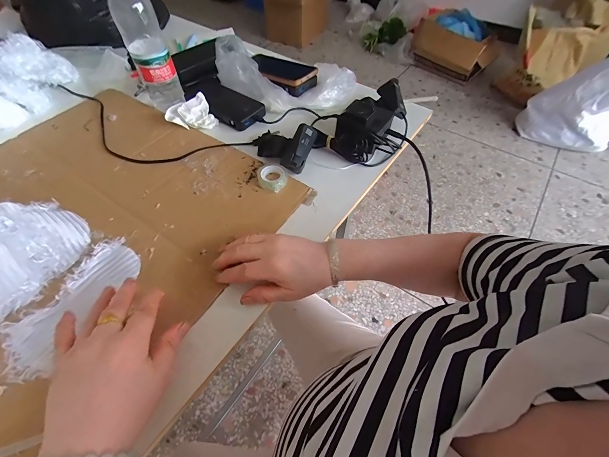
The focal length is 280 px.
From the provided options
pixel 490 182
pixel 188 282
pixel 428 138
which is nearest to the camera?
pixel 188 282

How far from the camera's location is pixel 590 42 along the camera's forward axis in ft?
5.561

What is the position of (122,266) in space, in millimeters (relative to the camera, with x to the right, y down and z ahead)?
(-223, 46, 348)

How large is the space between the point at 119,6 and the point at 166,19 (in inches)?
18.83

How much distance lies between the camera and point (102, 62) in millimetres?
672

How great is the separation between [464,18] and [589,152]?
1347 mm

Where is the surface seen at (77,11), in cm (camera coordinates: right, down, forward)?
(-50.5, -48.4, 63.2)

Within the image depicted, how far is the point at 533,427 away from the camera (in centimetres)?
15.6

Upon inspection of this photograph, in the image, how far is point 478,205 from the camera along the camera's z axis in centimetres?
145.5

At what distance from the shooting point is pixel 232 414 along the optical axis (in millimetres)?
929

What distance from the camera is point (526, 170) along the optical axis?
5.356 ft

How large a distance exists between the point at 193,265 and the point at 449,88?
237.6cm

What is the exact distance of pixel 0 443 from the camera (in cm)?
25.3

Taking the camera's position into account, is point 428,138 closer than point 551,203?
No

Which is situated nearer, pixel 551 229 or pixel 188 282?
pixel 188 282

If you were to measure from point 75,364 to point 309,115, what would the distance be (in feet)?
1.664

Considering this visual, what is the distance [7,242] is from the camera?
0.317m

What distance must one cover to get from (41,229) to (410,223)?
4.393 feet

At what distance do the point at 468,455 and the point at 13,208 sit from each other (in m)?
0.515

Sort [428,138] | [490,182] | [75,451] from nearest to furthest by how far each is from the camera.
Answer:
[75,451]
[490,182]
[428,138]

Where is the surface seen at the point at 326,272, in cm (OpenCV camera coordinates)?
(2.5, 5.0, 32.7)

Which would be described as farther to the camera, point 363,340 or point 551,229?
point 551,229

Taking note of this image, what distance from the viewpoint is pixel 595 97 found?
144.3 centimetres
